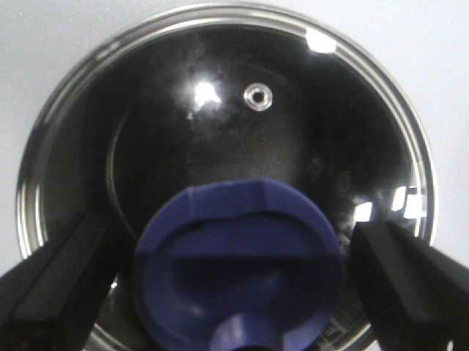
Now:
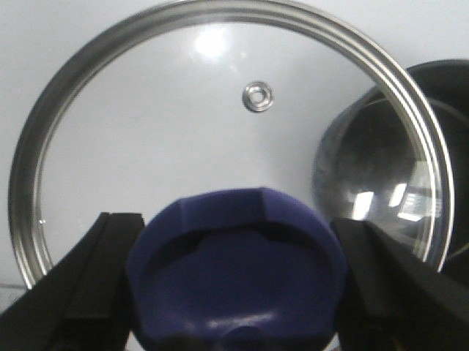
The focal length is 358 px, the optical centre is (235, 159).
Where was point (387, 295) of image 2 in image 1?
on the gripper
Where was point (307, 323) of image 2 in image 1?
moved
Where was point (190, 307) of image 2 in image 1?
moved
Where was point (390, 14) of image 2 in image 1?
out of view
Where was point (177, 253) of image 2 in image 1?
on the gripper
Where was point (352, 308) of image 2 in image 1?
on the gripper
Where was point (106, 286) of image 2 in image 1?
on the gripper
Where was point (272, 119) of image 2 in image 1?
[42, 95]
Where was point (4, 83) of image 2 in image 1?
out of view
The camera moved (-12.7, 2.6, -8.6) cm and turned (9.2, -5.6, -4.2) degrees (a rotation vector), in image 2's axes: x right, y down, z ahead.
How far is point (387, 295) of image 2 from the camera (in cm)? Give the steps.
Match in image 1: it moves with the camera, so can't triangulate
Depth: about 8.2 cm
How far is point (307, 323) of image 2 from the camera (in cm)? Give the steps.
Match in image 1: it moved, so can't triangulate
Depth: about 8.6 cm
